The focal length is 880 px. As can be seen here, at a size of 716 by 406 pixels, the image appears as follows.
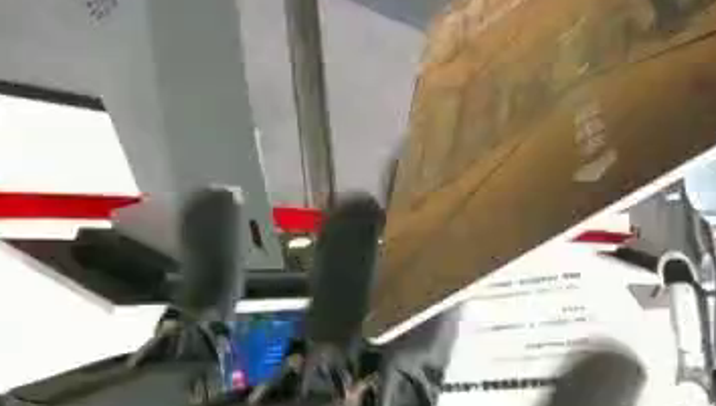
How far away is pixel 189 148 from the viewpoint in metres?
1.38

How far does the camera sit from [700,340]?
1903 millimetres

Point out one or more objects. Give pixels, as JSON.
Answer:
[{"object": "card", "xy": [623, 75]}]

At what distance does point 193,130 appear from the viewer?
1.39 metres

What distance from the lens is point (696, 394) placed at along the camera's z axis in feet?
6.15

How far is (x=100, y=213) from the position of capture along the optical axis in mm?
1440
